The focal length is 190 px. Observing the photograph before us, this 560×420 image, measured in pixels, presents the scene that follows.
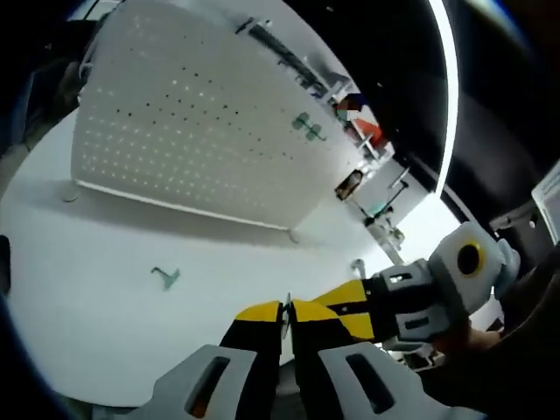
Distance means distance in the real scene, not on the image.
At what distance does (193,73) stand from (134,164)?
19.7cm

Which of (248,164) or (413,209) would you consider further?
(413,209)

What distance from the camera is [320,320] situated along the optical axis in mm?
75

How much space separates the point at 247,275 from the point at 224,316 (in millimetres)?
124

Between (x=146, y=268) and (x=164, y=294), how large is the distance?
0.055 m

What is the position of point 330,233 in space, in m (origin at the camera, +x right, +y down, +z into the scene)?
(0.255, 0.104, 0.982)

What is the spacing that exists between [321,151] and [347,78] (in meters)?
2.783

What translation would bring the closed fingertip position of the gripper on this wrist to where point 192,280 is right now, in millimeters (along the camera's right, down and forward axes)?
(-163, 70, 170)

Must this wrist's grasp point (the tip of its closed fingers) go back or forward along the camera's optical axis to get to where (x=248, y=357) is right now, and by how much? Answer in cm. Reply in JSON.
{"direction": "back", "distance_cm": 7.5}

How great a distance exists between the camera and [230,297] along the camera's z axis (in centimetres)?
32.4

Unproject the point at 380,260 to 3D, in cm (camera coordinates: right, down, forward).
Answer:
(79.3, 37.8, 134.0)

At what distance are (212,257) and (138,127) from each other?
0.296 m

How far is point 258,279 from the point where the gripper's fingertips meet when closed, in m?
0.309

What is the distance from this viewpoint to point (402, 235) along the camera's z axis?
11.024 ft

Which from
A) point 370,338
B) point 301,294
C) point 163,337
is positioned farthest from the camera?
point 301,294

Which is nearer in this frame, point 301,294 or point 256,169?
point 256,169

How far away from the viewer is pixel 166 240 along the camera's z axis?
312 millimetres

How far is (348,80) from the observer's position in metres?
2.205

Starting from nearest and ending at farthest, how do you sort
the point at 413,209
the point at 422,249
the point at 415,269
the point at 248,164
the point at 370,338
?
the point at 370,338 → the point at 415,269 → the point at 248,164 → the point at 422,249 → the point at 413,209

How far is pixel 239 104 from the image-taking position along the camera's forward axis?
0.283 metres

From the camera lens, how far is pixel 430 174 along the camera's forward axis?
3810mm

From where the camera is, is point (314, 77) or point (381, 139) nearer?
point (314, 77)

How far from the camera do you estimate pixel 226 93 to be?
25.6cm

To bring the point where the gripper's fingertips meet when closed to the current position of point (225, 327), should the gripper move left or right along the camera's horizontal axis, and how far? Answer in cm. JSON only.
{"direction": "left", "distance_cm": 9.7}

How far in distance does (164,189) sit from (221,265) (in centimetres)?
20.6

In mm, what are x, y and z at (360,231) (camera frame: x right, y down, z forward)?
(701, 157, 1571)

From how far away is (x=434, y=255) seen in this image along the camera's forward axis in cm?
12.6
